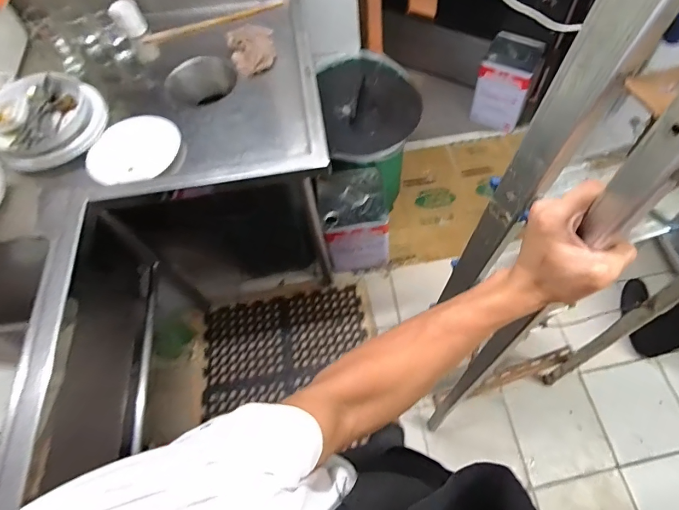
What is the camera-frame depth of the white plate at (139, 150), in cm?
89.6
